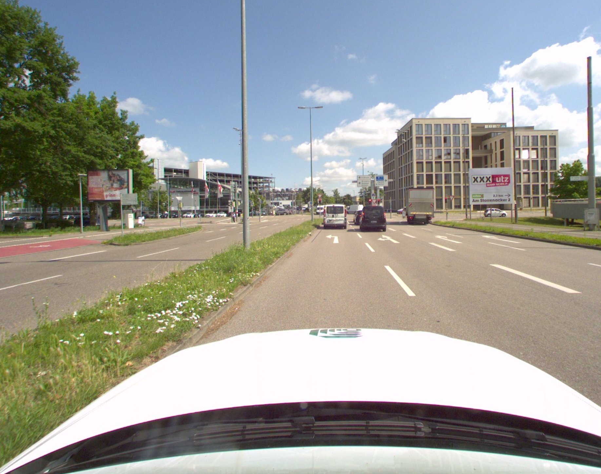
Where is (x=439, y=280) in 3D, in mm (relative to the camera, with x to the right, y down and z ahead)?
(2979, 909, 6584)

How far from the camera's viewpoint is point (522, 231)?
1735cm

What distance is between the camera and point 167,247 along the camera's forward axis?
1618 cm

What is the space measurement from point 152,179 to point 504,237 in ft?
131

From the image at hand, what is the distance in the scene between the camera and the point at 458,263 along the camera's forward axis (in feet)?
27.7

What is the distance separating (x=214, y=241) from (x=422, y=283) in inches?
547

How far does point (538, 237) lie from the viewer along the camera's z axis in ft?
48.1

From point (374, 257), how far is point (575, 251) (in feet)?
24.2

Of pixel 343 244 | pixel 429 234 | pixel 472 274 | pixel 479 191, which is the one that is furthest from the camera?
pixel 479 191

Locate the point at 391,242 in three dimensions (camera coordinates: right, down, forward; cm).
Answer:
(427, 26, 1449)

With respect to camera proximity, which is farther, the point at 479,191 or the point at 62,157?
the point at 479,191

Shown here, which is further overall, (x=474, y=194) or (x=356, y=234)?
(x=474, y=194)

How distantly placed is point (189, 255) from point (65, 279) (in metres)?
3.98

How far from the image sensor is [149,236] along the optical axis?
70.3ft

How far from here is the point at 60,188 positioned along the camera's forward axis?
104ft

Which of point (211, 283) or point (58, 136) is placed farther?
point (58, 136)

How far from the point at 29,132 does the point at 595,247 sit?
115 feet

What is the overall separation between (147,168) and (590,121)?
153 feet

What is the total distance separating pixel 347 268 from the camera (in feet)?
26.5

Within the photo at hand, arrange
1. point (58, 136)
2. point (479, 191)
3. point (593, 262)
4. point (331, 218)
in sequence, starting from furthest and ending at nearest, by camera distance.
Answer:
point (479, 191) > point (58, 136) > point (331, 218) > point (593, 262)

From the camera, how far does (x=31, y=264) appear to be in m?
12.2

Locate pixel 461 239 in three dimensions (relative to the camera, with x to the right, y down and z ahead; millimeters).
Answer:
(8256, 151, 15513)

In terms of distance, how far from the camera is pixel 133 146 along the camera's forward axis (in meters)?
40.4
